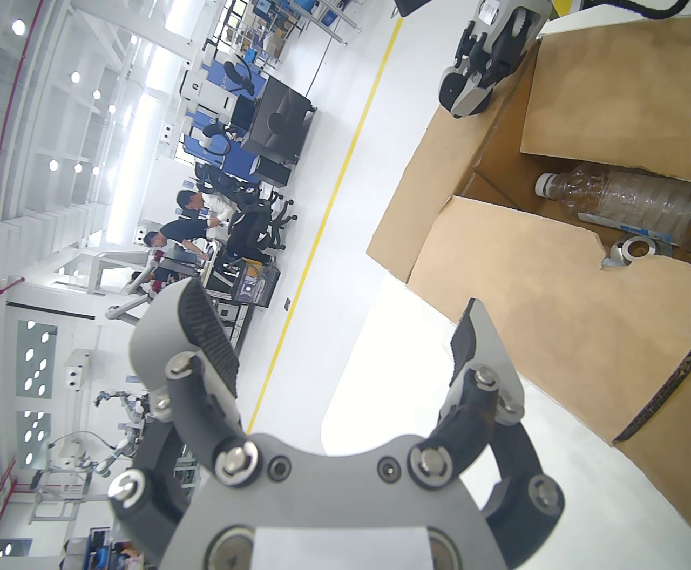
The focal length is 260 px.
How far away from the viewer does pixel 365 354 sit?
596 mm

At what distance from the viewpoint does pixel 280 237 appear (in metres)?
3.188

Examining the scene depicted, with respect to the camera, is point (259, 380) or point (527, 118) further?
point (259, 380)

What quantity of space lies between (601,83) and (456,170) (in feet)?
0.480

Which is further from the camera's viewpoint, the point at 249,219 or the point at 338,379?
the point at 249,219

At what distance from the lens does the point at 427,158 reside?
335 millimetres

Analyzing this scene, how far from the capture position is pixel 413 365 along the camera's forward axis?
1.588 feet

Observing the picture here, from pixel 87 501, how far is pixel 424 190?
6.100m

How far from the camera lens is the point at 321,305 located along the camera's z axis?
6.723 feet

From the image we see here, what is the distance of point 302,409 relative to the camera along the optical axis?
1932 millimetres

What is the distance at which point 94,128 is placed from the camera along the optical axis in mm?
5305

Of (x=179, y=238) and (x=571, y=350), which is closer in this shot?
(x=571, y=350)

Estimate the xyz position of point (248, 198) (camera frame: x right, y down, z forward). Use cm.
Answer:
(-100.0, -100.5, 286.9)

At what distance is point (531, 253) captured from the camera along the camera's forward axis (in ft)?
0.691

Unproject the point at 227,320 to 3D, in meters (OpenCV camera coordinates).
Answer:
(-1.461, 0.434, 3.416)

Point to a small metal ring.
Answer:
(638, 249)

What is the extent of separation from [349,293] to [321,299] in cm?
37.3

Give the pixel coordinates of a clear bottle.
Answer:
(609, 197)

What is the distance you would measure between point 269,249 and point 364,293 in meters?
1.984
